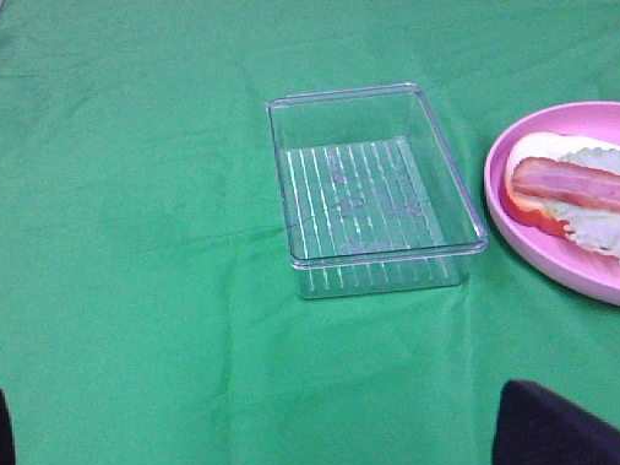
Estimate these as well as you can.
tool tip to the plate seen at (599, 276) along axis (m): 0.29
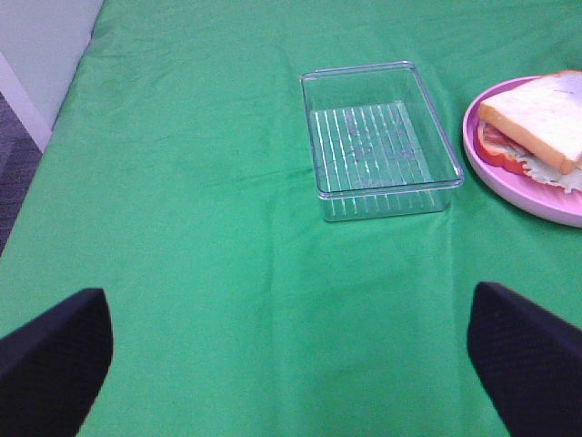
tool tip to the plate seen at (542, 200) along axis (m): 0.30
